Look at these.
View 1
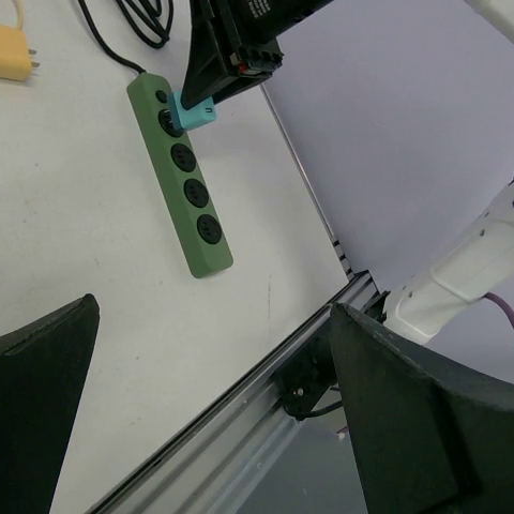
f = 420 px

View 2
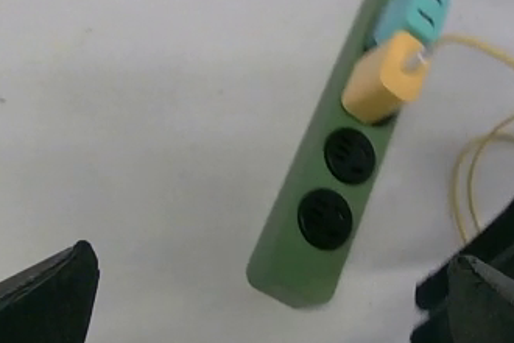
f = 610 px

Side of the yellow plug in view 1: left.
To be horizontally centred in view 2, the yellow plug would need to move left.
